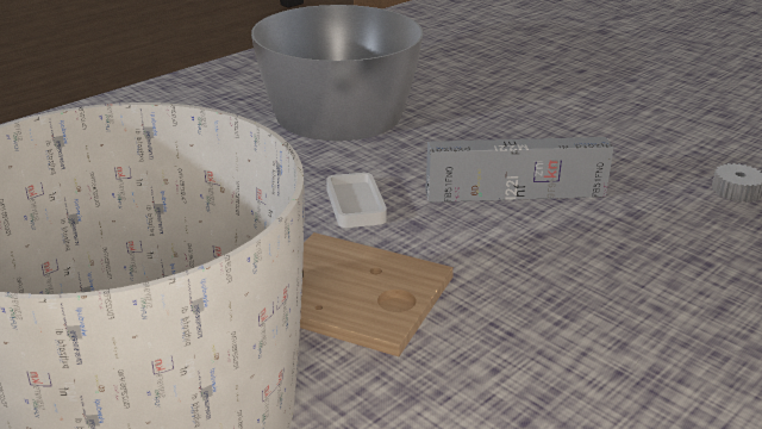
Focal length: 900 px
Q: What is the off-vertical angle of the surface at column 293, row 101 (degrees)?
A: ~14°
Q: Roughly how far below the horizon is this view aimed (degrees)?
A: ~30°
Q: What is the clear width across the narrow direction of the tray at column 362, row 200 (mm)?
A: ~34 millimetres
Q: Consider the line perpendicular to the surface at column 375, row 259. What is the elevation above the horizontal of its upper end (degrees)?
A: ~90°
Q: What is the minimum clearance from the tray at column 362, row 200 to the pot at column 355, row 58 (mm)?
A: ~82 millimetres
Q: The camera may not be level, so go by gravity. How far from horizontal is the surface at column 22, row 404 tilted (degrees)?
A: ~86°
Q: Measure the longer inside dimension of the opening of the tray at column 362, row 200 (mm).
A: ~65 millimetres
